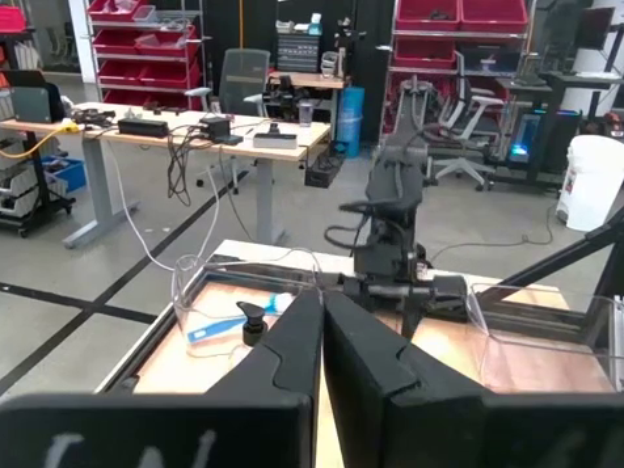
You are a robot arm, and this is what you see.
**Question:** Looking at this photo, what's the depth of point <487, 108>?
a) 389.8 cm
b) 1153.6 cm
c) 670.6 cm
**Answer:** a

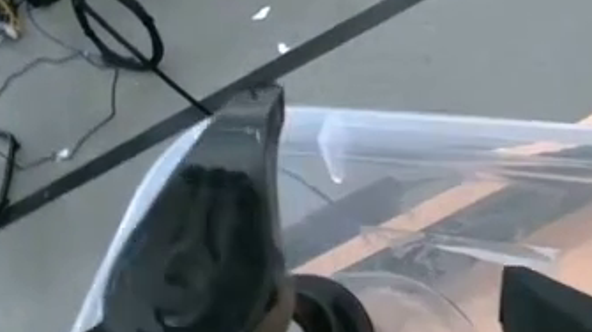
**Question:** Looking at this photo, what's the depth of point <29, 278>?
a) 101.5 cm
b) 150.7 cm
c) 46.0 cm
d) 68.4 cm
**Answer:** b

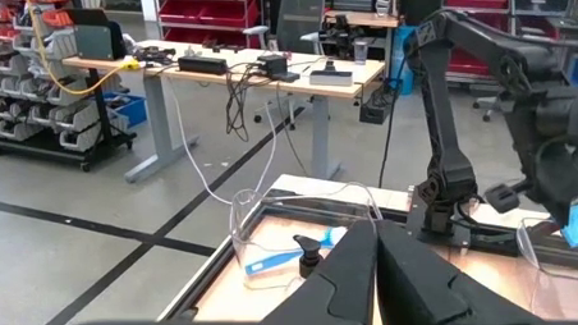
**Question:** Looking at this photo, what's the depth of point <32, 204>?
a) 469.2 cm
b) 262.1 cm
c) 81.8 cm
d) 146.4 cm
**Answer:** b

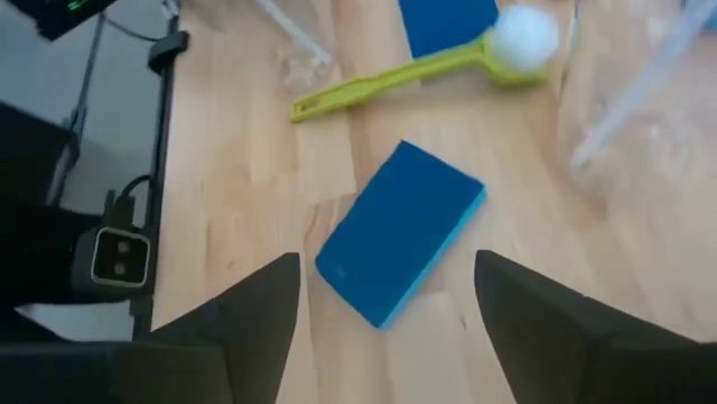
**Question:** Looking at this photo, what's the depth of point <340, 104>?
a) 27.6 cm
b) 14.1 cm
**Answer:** a

